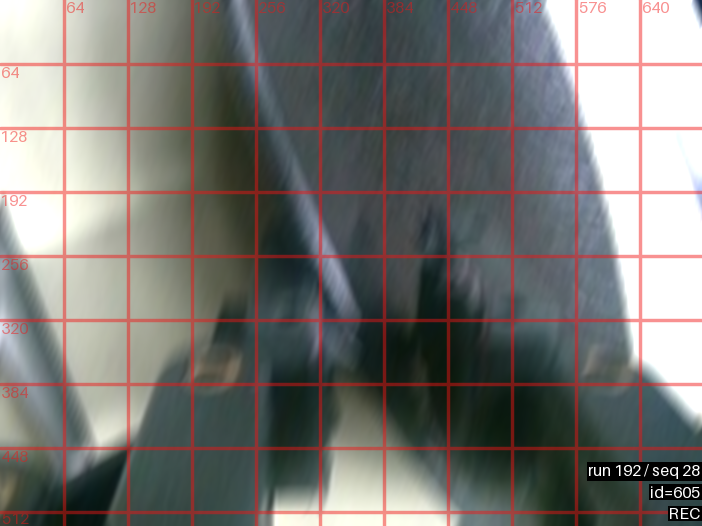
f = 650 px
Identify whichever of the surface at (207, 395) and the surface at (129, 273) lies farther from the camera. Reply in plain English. The surface at (129, 273).
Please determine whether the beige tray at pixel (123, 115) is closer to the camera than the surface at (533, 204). yes
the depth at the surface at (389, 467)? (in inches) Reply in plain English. It's about 6.0 inches away.
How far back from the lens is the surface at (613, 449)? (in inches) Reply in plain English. Roughly 2.4 inches from the viewpoint.
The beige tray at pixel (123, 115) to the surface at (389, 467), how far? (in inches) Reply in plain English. Roughly 3.9 inches.
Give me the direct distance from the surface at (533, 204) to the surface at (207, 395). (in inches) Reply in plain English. Best guess: 5.5 inches.
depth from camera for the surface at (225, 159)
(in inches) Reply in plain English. I'd estimate 5.4 inches.
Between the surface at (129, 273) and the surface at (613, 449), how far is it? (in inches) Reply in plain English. Around 3.4 inches, point to point.
